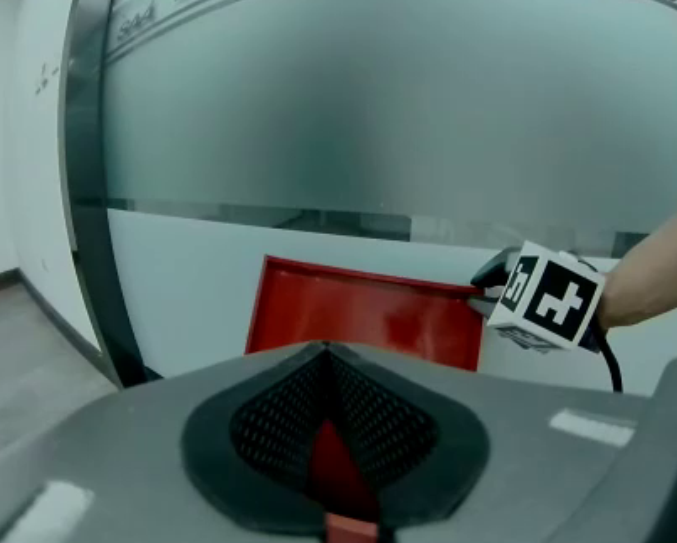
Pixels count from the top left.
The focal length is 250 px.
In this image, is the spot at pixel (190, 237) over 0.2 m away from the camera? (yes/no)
Yes
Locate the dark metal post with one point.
(96, 126)
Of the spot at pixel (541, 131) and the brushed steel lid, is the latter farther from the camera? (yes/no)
No brushed steel lid visible
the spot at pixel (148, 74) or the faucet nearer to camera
Can't see any faucet
